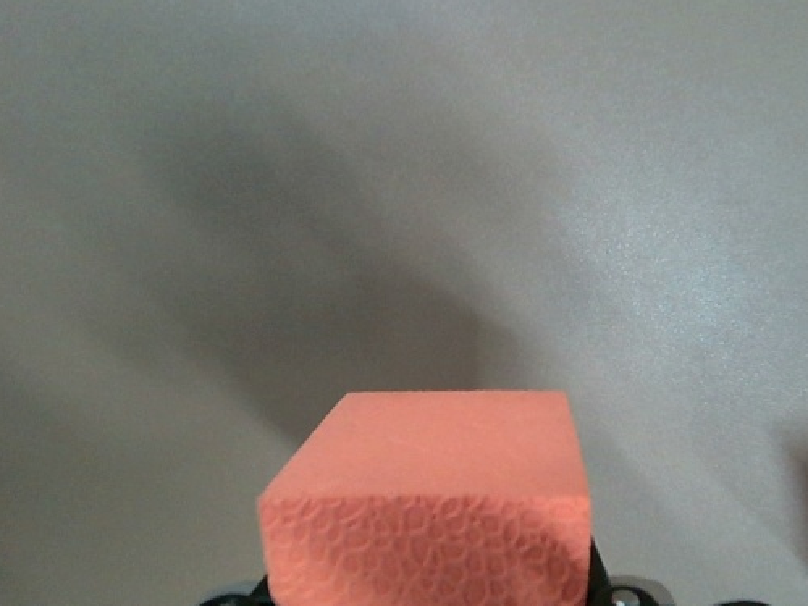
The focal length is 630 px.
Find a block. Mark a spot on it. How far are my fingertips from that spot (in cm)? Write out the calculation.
Where the fingertips would meet: pixel (447, 537), depth ≈ 16.4 cm
Block: pixel (425, 524), depth ≈ 10.6 cm
Ahead = object depth - fingertip depth = 10.6 - 16.4 = -5.8 cm
Right of the fingertips ≈ 0.0 cm
Down from the fingertips ≈ -2.3 cm
Total distance = sqrt(ahead^2 + right^2 + down^2) = sqrt((-5.8)^2 + 0.0^2 + (-2.3)^2) = 6.2 cm
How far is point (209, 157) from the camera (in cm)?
21.2
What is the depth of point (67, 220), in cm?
21.8
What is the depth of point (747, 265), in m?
0.21
